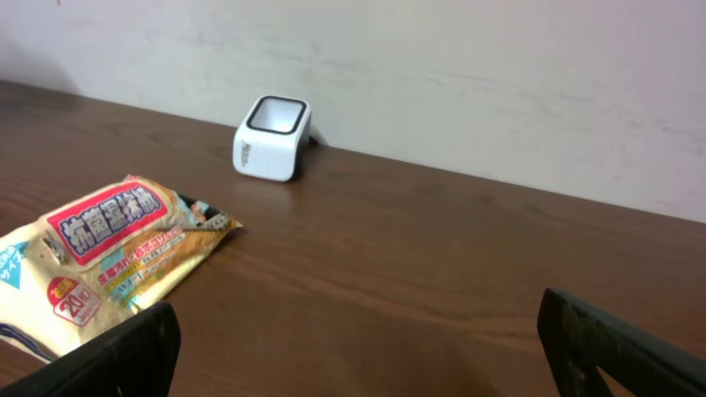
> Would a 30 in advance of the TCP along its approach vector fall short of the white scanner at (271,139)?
nope
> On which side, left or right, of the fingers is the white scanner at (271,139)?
Left, I think.
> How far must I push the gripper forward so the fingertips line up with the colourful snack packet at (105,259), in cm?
About 14.8 cm, forward only.
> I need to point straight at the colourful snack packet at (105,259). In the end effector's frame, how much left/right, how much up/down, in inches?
Move 7.2 in left and 3.2 in down.
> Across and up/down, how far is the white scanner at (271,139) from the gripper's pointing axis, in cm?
Go 10.5 cm left and 5.5 cm down.
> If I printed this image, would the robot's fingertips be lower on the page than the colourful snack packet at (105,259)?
Yep.
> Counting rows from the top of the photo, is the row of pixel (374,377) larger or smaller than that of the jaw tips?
The row number is larger for pixel (374,377).
